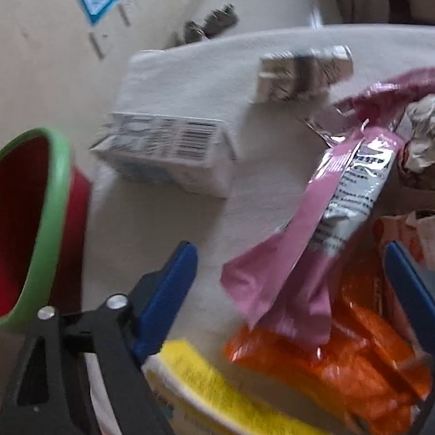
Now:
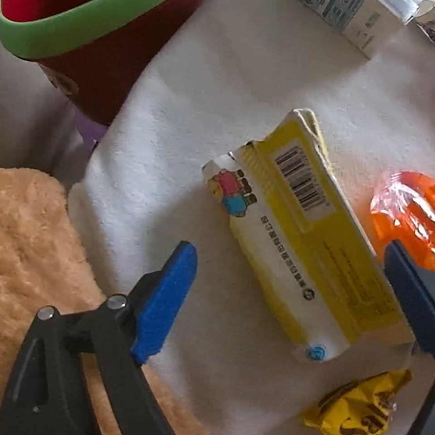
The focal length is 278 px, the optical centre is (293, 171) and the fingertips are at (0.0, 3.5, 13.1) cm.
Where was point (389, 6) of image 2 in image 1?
[187, 159]
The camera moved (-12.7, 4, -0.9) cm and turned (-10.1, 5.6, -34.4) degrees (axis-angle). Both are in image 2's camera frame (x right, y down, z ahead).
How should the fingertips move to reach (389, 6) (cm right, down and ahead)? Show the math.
Match in image 1: (187, 159)
Lens distortion: too large to triangulate
Depth by eye: about 16.3 cm
Right of the camera: about 6.8 cm
Down from the camera: about -11.7 cm
Offset = (right, down, depth) - fingertips = (6.8, -11.7, 16.3) - (0.0, 3.5, 13.1) = (6.8, -15.2, 3.2) cm
Is that point where the fingertips would close? no
